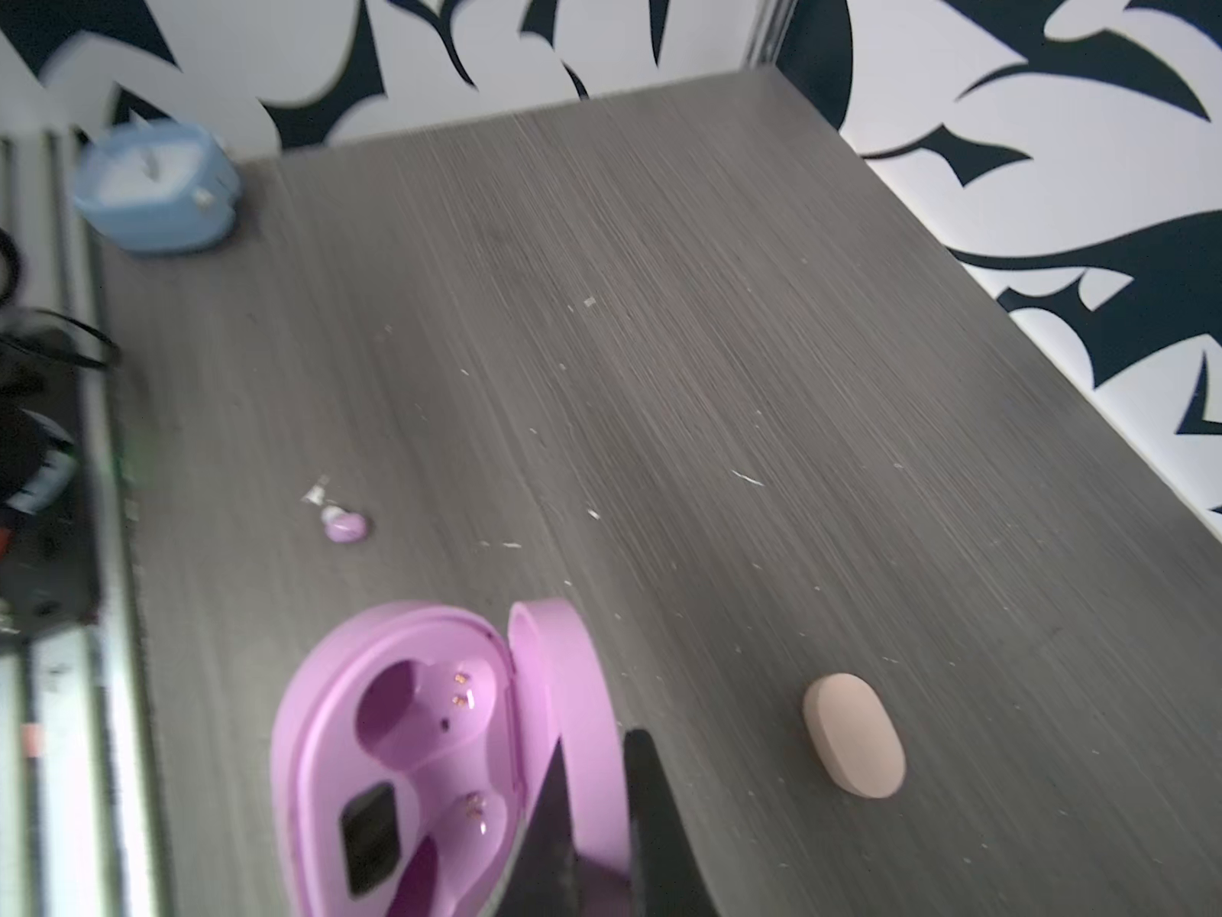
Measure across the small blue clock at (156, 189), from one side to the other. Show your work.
True size ≈ 10.1 cm
Edges: (154, 120), (159, 255)
Size in pixels = √((159 - 154)² + (255 - 120)²) = 135 px
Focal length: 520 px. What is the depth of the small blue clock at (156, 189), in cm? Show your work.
Depth = focal length × true size / size in pixels = 520 × 10.1 / 135 = 38.9 cm
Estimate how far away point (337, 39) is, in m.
0.472
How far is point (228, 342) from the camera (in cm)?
37.2
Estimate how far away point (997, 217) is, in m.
0.502
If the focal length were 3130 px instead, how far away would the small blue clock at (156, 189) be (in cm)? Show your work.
Depth = focal length × true size / size in pixels = 3130 × 10.1 / 135 = 234.2 cm
